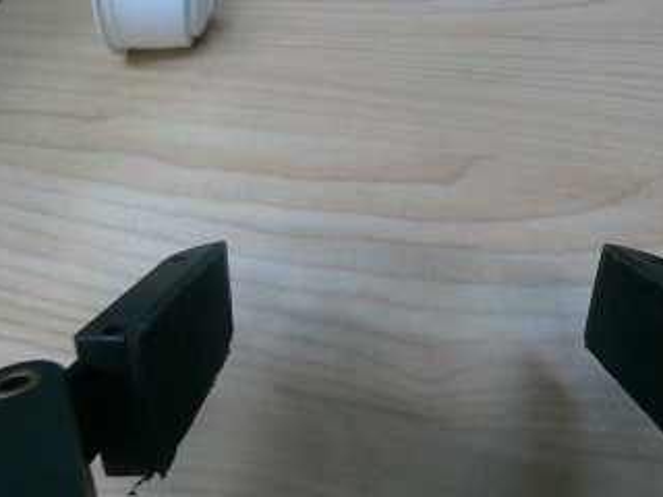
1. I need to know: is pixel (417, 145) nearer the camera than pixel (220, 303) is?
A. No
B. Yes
A. No
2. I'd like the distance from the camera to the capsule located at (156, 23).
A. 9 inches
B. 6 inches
B. 6 inches
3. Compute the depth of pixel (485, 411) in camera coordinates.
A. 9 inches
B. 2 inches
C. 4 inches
C. 4 inches
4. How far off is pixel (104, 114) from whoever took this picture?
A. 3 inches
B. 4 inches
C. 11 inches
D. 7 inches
D. 7 inches
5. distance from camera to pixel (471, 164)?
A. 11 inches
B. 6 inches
B. 6 inches
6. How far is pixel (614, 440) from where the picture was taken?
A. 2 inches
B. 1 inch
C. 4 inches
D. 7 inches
C. 4 inches
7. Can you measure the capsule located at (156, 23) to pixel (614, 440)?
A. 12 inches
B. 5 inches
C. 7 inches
C. 7 inches
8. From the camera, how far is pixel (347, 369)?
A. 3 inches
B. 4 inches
B. 4 inches
